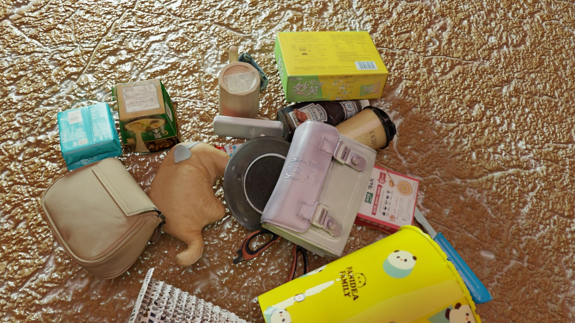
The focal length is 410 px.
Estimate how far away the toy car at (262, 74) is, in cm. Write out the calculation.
Edge pixels: (241, 53), (266, 86)
Real span ≈ 8.9 cm
Apparent span = √((266 - 241)² + (86 - 53)²) = 41 px
Distance = focal length · real span / apparent span = 410 · 8.9 / 41 = 89.0 cm
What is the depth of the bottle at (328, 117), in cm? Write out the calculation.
Edge pixels: (283, 130), (368, 100)
Real span ≈ 18.7 cm
Apparent span = √((368 - 283)² + (130 - 100)²) = 90 px
Distance = focal length · real span / apparent span = 410 · 18.7 / 90 = 85.2 cm
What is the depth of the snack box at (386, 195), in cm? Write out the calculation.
Edge pixels: (399, 173), (380, 231)
Real span ≈ 11.6 cm
Apparent span = √((399 - 380)² + (231 - 173)²) = 61 px
Distance = focal length · real span / apparent span = 410 · 11.6 / 61 = 78.0 cm
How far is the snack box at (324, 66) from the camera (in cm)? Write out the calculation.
Edge pixels: (279, 73), (387, 69)
Real span ≈ 22.9 cm
Apparent span = √((387 - 279)² + (73 - 69)²) = 108 px
Distance = focal length · real span / apparent span = 410 · 22.9 / 108 = 86.9 cm
